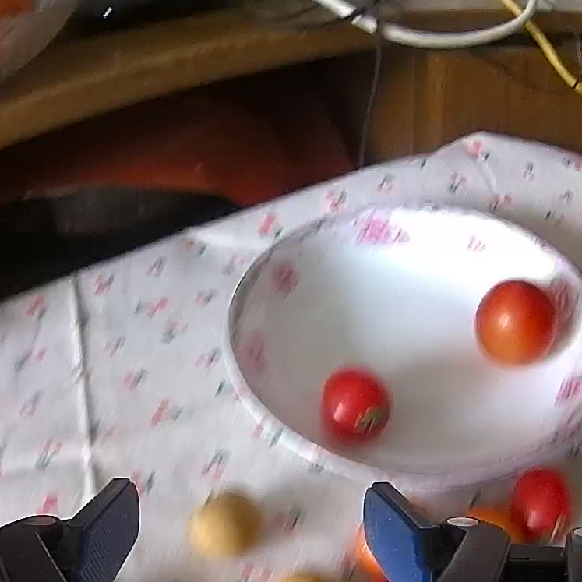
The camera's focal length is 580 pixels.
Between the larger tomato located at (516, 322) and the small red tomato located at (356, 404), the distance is 8.6cm.
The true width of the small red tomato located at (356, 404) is 2.9cm.
